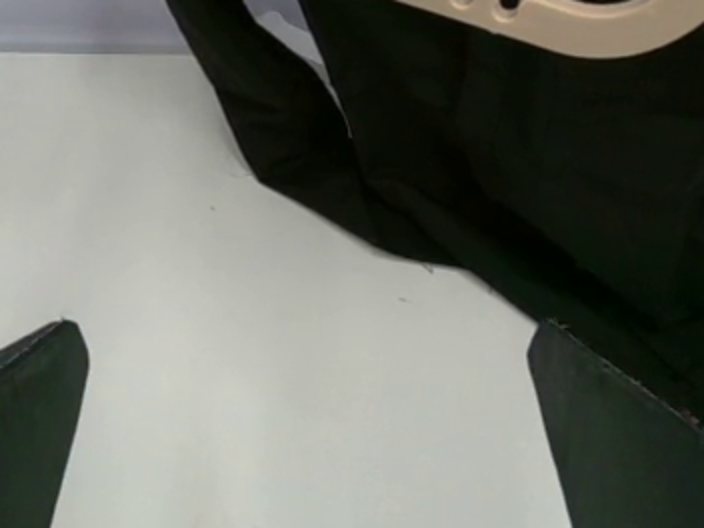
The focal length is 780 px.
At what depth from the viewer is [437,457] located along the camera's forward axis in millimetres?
490

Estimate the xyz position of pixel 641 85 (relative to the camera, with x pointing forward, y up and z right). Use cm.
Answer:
(40.9, 9.4, 15.0)

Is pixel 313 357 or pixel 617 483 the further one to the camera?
pixel 313 357

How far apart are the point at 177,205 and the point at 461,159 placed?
0.723 feet

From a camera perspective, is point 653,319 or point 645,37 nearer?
point 645,37

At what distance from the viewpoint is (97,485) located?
18.07 inches

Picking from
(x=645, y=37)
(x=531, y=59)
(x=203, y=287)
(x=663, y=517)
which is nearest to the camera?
(x=663, y=517)

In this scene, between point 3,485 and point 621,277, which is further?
point 621,277

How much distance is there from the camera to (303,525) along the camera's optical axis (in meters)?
0.457

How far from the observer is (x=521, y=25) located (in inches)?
9.58

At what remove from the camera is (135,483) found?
462mm

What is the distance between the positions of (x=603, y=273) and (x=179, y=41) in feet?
1.468

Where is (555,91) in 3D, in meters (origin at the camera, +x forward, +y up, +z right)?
(0.438, 0.097, 0.113)

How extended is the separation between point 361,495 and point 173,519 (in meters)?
0.112

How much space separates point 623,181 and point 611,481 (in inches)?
14.43

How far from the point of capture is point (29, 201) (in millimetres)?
587

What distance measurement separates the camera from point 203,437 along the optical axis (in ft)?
1.588

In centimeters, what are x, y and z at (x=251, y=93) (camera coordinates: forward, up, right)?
(56.8, 12.6, -7.4)

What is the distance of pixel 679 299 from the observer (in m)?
0.507

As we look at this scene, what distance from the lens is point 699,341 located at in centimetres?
53.3

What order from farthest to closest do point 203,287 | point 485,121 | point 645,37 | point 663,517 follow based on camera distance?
1. point 203,287
2. point 485,121
3. point 645,37
4. point 663,517

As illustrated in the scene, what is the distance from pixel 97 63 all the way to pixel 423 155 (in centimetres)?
33.2

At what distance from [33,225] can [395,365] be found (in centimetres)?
28.8
